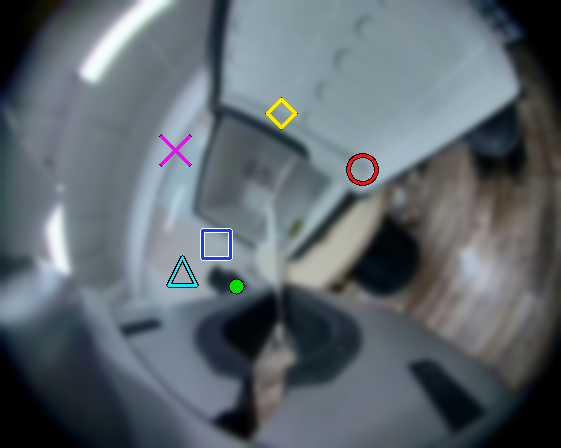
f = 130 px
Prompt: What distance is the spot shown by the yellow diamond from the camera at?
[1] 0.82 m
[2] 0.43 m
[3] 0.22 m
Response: [3]

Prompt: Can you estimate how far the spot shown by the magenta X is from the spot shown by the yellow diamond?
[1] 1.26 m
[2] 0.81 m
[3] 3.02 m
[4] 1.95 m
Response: [4]

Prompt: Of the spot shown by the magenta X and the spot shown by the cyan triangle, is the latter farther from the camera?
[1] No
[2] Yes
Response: [2]

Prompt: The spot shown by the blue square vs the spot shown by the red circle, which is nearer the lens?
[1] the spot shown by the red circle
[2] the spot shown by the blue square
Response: [1]

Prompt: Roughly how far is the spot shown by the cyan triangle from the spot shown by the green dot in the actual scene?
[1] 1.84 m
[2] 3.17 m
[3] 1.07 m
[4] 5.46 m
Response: [3]

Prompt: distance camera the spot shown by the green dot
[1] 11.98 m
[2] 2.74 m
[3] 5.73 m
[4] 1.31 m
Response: [4]

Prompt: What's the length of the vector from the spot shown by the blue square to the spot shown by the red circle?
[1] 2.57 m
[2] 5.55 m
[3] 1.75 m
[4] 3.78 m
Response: [3]

